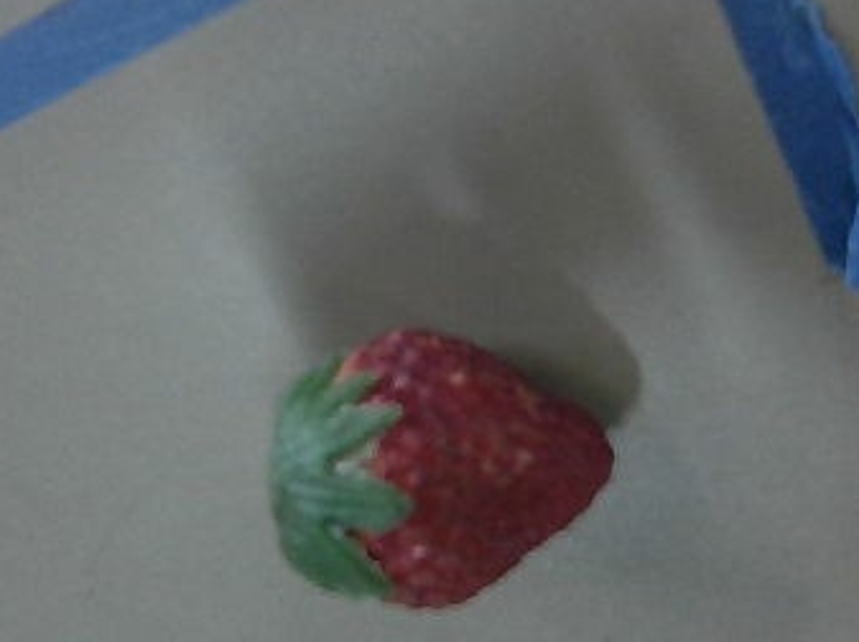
how wide would u say the small red green-capped strawberry @ [429, 467] is
Tell me briefly.
Looks like 0.036 m.
